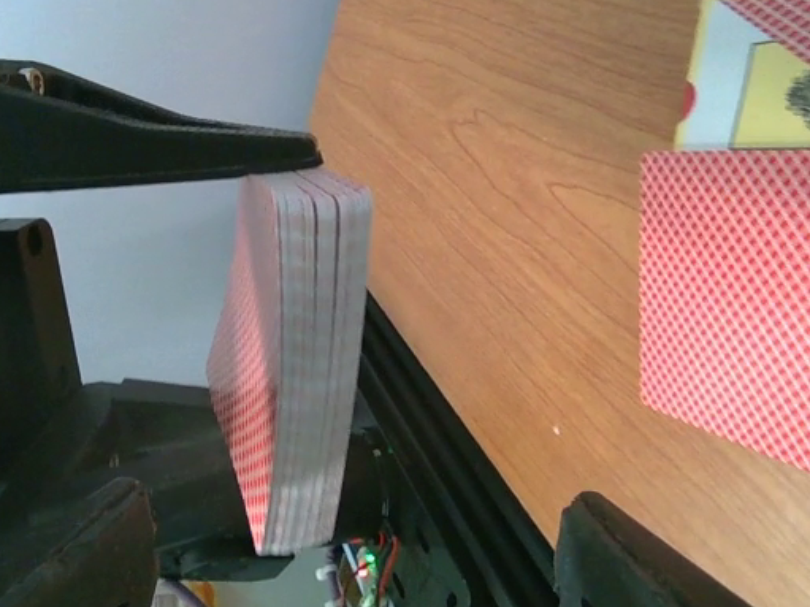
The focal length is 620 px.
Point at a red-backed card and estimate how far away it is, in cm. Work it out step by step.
Position in the image: (750, 263)
Edges: (750, 151), (750, 447)
Size in the image = 447 - 151 = 296 px
True size ≈ 8.7 cm
Depth = focal length * true size / size in the image = 620 * 8.7 / 296 = 18.2 cm
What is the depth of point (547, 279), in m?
0.26
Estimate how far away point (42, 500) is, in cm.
13.0
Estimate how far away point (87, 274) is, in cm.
57.2
